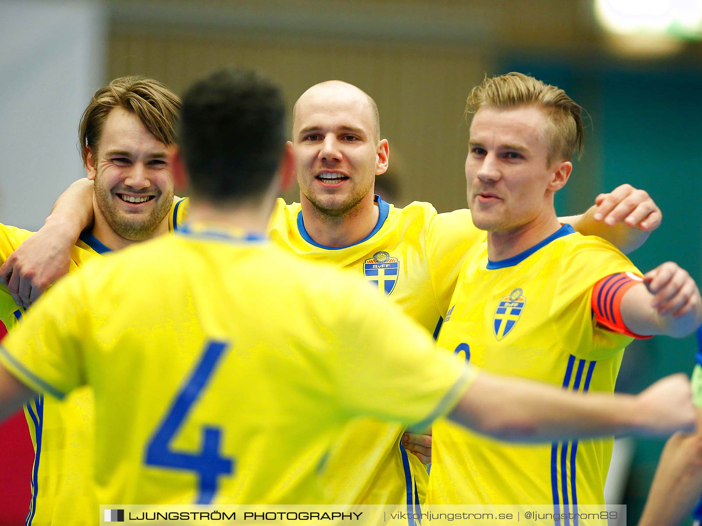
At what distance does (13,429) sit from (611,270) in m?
7.80

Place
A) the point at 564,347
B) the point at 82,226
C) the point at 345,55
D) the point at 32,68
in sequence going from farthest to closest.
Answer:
1. the point at 345,55
2. the point at 32,68
3. the point at 82,226
4. the point at 564,347

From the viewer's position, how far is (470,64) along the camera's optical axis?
76.0ft

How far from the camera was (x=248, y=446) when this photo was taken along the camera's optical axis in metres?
4.04

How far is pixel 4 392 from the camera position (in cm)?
407

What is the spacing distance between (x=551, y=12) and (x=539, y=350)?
18.9 m

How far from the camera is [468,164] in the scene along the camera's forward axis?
21.3 ft

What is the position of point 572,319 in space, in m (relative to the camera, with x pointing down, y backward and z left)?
(0.20, -5.63, -0.79)

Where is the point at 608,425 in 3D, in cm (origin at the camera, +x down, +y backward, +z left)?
(42, -406, -67)

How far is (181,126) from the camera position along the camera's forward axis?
4.29m

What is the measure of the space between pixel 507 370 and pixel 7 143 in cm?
1029

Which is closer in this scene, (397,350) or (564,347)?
(397,350)

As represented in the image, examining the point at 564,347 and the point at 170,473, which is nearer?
the point at 170,473

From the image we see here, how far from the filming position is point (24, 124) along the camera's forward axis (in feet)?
50.2

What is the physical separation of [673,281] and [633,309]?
272 mm

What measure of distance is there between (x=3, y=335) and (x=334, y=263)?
242 inches

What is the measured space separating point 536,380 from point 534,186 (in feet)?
3.03

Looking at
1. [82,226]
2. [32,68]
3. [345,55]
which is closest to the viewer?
[82,226]

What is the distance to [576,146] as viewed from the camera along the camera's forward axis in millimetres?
6743

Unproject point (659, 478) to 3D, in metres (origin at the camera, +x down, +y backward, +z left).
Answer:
(0.94, -6.84, -1.34)

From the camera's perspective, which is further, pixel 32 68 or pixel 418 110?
pixel 418 110

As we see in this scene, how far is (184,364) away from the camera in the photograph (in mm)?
4035

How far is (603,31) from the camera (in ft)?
79.1
